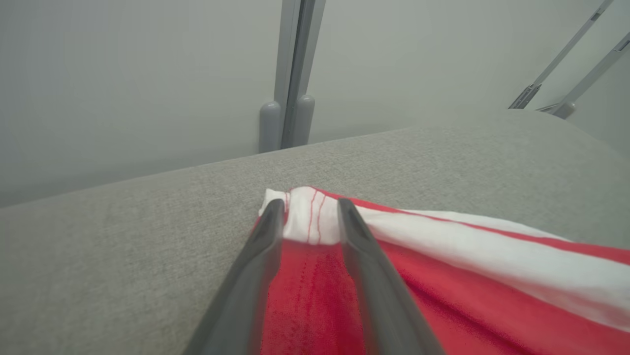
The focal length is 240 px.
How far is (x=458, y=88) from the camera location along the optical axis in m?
0.694

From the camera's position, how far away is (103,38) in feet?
0.845

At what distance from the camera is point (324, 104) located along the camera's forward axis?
1.689 ft

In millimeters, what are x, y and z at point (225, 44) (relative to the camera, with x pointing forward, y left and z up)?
(327, 120, 173)

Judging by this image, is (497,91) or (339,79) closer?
(339,79)

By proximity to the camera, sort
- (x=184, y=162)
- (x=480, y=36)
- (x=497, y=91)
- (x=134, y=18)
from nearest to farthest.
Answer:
(x=134, y=18), (x=184, y=162), (x=480, y=36), (x=497, y=91)

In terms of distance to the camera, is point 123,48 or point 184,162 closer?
point 123,48

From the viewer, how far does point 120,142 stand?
0.356 metres

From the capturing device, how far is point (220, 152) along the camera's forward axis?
46.6cm

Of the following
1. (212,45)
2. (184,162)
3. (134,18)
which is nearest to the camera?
(134,18)

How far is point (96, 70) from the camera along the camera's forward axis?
275mm

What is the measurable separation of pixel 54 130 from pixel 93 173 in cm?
9.0

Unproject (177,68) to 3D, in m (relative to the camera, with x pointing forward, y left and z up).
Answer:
(0.320, 0.182, 0.138)

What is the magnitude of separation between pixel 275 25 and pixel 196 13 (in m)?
0.106

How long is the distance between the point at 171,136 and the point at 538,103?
1203mm

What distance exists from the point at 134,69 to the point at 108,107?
65 mm

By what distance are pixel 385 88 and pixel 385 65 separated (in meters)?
0.062

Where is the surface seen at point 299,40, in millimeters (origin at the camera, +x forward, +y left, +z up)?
(387, 24, 210)

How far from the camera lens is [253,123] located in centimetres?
45.5

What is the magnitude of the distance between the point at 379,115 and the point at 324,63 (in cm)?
24.7

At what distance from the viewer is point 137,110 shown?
0.334 meters

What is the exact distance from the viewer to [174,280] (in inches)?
4.07

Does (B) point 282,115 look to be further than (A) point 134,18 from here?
Yes
